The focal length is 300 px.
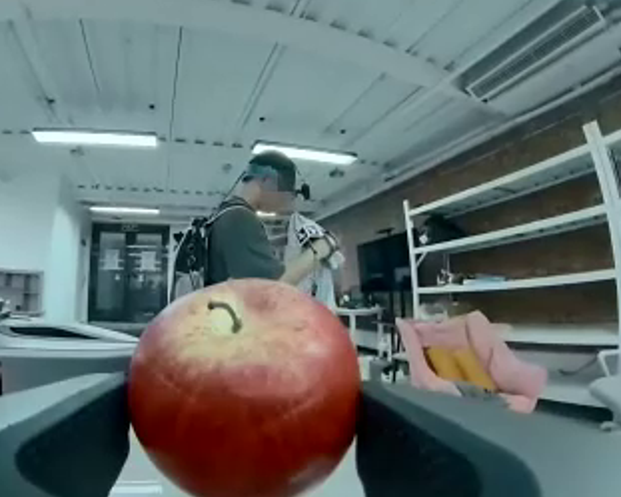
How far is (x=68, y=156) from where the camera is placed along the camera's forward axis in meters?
2.89

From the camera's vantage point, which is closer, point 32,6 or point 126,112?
point 32,6

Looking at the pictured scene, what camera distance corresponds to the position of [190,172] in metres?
3.85

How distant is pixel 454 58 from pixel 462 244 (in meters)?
1.56

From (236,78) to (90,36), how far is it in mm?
1157

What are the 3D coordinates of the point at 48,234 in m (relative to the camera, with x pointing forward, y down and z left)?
(3.185, -0.149, 3.577)

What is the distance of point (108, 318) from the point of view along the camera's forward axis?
184.01 inches

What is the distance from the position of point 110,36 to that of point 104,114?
1037 mm

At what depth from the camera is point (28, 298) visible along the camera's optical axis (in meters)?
2.94

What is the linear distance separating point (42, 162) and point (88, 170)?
2.128 feet

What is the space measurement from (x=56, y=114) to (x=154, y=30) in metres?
1.51

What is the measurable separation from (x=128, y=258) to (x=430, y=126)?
17.215 ft

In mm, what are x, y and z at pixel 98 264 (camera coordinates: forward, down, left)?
(4697, 350, 3874)

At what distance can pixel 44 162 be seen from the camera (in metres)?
2.90

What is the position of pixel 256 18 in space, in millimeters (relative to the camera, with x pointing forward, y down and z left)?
(1529, -1400, 273)

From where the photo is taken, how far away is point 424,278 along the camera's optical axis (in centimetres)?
336.6

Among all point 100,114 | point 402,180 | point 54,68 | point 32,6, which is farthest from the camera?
point 402,180

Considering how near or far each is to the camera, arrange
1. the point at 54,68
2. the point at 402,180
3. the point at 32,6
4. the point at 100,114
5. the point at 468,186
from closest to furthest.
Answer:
the point at 32,6, the point at 54,68, the point at 100,114, the point at 468,186, the point at 402,180

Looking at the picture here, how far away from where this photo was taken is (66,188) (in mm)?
3564

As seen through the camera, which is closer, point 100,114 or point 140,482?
point 140,482

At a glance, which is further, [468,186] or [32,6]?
[468,186]

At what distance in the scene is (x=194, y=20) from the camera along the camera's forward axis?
1386mm

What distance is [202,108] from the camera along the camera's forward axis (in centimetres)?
249.8
